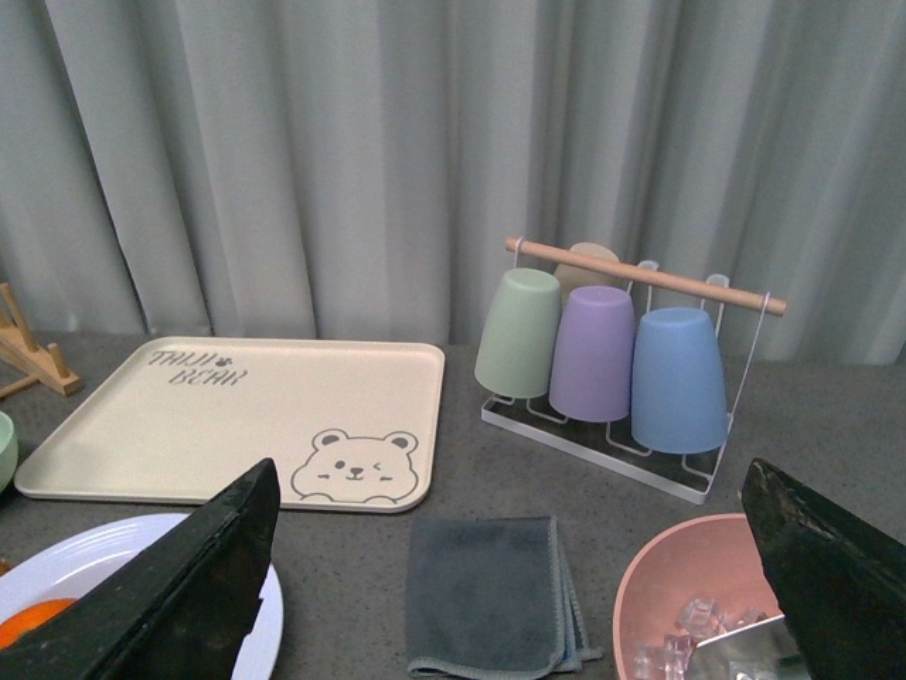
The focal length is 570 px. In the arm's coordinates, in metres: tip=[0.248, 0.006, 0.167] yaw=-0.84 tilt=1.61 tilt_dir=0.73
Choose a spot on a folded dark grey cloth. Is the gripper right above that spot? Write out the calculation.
Folded dark grey cloth: at (489, 595)
Where the gripper would land: below the image
Offset right in the image ≈ 0.012 m
Offset up in the image ≈ 0.200 m
Image right, in the arm's axes = (cos(yaw), sin(yaw)) = (cos(-0.84), sin(-0.84)) = (0.667, -0.745)
Image up, in the arm's axes = (-sin(yaw), cos(yaw)) = (0.745, 0.667)
Move = offset right * image right + offset up * image up = 0.012 * (0.667, -0.745) + 0.200 * (0.745, 0.667) = (0.157, 0.124) m
New position = tip + move = (0.248, 0.006) + (0.157, 0.124) = (0.405, 0.130) m
Distance to move = sqrt(0.157^2 + 0.124^2) = 0.200 m
Lined up (within 0.02 m)? 0.200 >= 0.02, so no
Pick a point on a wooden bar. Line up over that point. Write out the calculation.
Wooden bar: at (651, 276)
Where the gripper would land: below the image
Offset right in the image ≈ 0.167 m
Offset up in the image ≈ 0.399 m
Image right, in the arm's axes = (cos(yaw), sin(yaw)) = (cos(-0.84), sin(-0.84)) = (0.667, -0.745)
Image up, in the arm's axes = (-sin(yaw), cos(yaw)) = (0.745, 0.667)
Move = offset right * image right + offset up * image up = 0.167 * (0.667, -0.745) + 0.399 * (0.745, 0.667) = (0.409, 0.142) m
New position = tip + move = (0.248, 0.006) + (0.409, 0.142) = (0.657, 0.148) m
Distance to move = sqrt(0.409^2 + 0.142^2) = 0.433 m
Lined up before moving (within 0.02 m)? 0.433 >= 0.02, so no
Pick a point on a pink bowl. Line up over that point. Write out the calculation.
Pink bowl: at (680, 595)
Where the gripper would land: below the image
Offset right in the image ≈ 0.136 m
Offset up in the image ≈ 0.172 m
Image right, in the arm's axes = (cos(yaw), sin(yaw)) = (cos(-0.84), sin(-0.84)) = (0.667, -0.745)
Image up, in the arm's axes = (-sin(yaw), cos(yaw)) = (0.745, 0.667)
Move = offset right * image right + offset up * image up = 0.136 * (0.667, -0.745) + 0.172 * (0.745, 0.667) = (0.219, 0.013) m
New position = tip + move = (0.248, 0.006) + (0.219, 0.013) = (0.467, 0.019) m
Distance to move = sqrt(0.219^2 + 0.013^2) = 0.219 m
Lined up before moving (within 0.02 m)? 0.219 >= 0.02, so no
